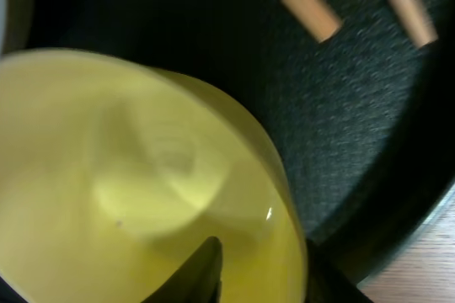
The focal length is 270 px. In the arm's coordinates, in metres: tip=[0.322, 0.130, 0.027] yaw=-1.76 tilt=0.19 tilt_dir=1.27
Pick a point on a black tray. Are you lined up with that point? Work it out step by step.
Black tray: at (379, 112)
Going straight down, the gripper lands at: (268, 210)
Offset right in the image ≈ 0.039 m
Offset up in the image ≈ 0.043 m
Image right, in the arm's axes = (cos(yaw), sin(yaw)) = (cos(-1.76), sin(-1.76)) = (-0.188, -0.982)
Image up, in the arm's axes = (-sin(yaw), cos(yaw)) = (0.982, -0.188)
Move = offset right · image right + offset up · image up = 0.039 · (-0.188, -0.982) + 0.043 · (0.982, -0.188) = (0.035, -0.046) m
Goal = tip + move = (0.322, 0.130) + (0.035, -0.046) = (0.357, 0.084) m
Distance to move = √(0.035² + (-0.046)²) = 0.058 m
Lined up (within 0.02 m)? 0.058 ≥ 0.02, so no
